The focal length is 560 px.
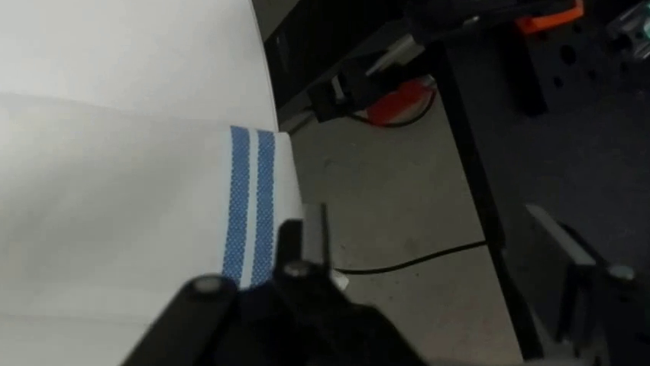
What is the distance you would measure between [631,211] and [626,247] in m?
0.022

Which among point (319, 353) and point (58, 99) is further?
point (58, 99)

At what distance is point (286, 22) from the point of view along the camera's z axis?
24.07 inches

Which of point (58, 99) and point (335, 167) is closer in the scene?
point (58, 99)

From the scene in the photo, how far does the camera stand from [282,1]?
1153 mm

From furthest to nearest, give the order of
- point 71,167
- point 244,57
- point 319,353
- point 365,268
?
point 365,268
point 244,57
point 71,167
point 319,353

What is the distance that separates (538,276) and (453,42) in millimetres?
163

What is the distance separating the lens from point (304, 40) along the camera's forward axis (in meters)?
0.583

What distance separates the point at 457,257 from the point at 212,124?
3.513 feet

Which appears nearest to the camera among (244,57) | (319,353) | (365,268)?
(319,353)

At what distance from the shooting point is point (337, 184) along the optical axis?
1.182 meters

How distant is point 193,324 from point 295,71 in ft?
1.737

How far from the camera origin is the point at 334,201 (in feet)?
3.843

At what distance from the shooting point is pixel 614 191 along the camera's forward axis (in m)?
0.326

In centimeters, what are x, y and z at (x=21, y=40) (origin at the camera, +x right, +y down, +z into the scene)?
(-14.0, -6.6, 25.6)

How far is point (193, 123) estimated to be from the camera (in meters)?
0.279

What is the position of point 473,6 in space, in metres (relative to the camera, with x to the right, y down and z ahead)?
(0.064, -0.076, 0.243)

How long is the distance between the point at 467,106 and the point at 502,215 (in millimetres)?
59

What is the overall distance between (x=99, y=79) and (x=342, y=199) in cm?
92.9

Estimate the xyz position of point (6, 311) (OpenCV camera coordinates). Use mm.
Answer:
(-134, 54, 234)

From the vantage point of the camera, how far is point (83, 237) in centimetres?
25.1

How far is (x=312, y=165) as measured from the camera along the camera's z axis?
1168 millimetres

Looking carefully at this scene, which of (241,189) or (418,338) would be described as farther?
(418,338)
